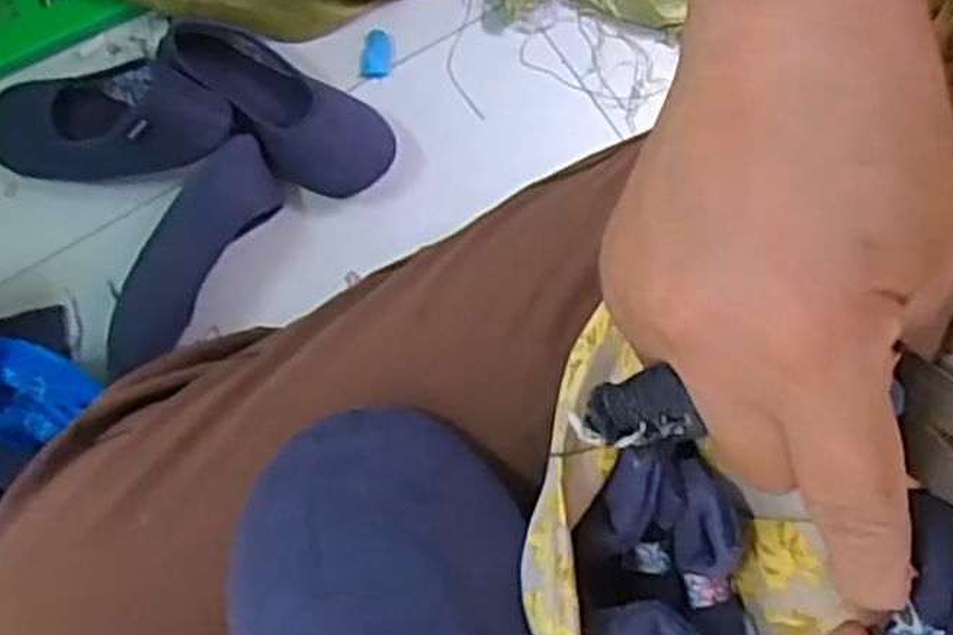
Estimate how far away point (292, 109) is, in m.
0.815
